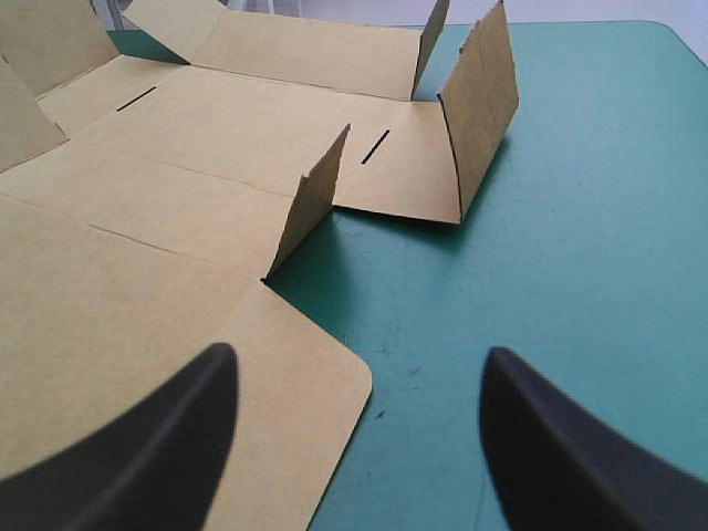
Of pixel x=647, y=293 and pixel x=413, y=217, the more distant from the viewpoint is pixel x=413, y=217.
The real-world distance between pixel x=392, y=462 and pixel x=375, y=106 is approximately 0.37m.
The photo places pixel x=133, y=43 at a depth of 0.70m.
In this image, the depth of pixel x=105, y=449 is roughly 0.08m.
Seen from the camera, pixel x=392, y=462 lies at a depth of 0.27m.
